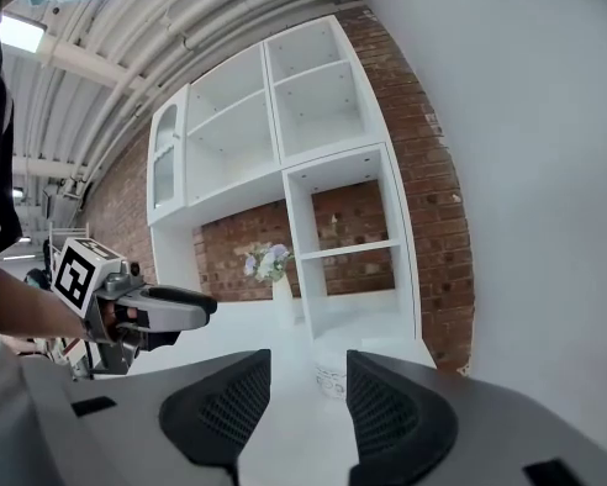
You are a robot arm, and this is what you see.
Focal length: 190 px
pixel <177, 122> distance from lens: 0.678m
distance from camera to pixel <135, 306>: 0.141m
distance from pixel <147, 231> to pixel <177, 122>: 1.032m
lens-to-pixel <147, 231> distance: 1.278m
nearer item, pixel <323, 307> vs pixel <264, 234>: pixel <323, 307>
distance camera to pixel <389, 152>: 0.423m
